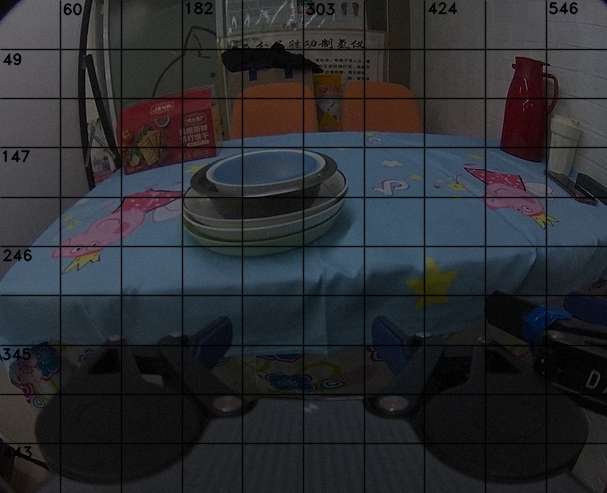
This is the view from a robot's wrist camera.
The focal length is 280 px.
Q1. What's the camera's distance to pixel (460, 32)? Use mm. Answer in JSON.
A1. {"value_mm": 787}

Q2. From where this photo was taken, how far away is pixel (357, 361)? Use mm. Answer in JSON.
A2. {"value_mm": 320}

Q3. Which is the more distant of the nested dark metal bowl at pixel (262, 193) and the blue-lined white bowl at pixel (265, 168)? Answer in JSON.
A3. {"value": "blue-lined white bowl"}

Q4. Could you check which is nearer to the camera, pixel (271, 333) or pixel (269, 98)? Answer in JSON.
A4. {"value": "pixel (271, 333)"}

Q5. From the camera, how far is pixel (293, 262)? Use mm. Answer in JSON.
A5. {"value_mm": 239}

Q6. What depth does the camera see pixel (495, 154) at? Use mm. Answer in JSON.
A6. {"value_mm": 578}

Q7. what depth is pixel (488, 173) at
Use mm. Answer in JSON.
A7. {"value_mm": 449}

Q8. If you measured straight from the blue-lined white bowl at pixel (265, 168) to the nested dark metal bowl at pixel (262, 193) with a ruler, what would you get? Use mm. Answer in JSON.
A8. {"value_mm": 91}

